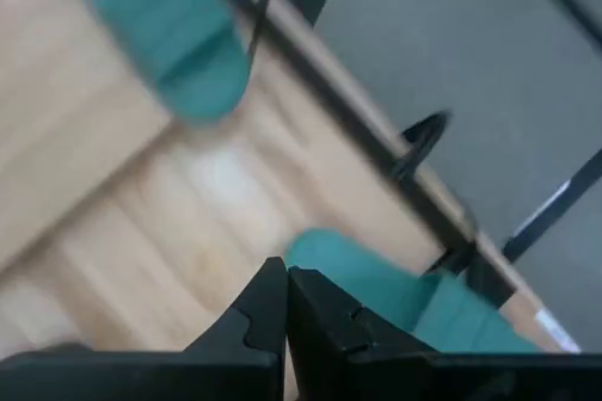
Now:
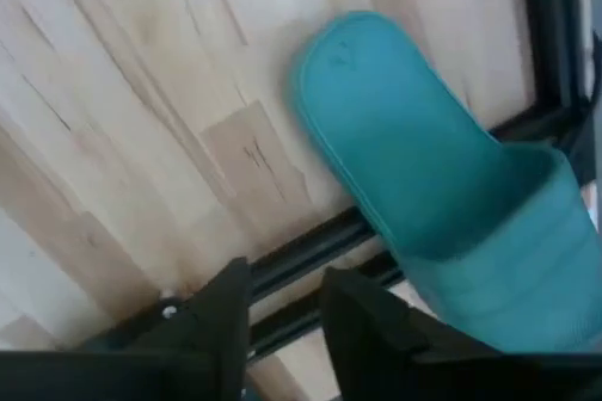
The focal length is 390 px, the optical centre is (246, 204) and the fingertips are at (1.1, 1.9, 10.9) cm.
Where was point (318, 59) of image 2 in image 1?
[297, 248]
